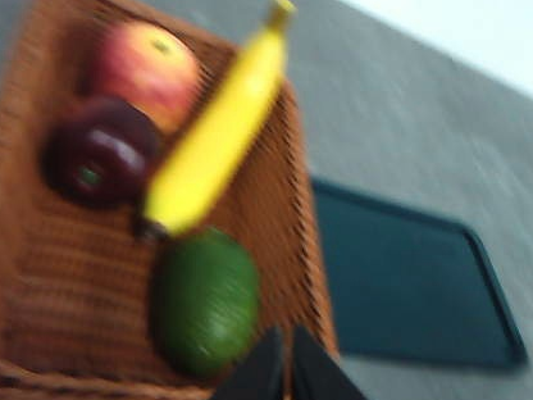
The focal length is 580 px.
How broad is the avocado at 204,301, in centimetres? roughly 6.0 cm
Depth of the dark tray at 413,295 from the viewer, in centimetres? 48.8 cm.
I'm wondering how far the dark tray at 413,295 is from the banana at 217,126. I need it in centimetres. Around 22.3 cm.
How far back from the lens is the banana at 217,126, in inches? Roughly 15.2 in.
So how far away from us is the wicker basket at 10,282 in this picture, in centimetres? I'd say 29.5 cm.
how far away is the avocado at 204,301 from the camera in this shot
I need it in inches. The camera is 11.8 in from the avocado at 204,301.
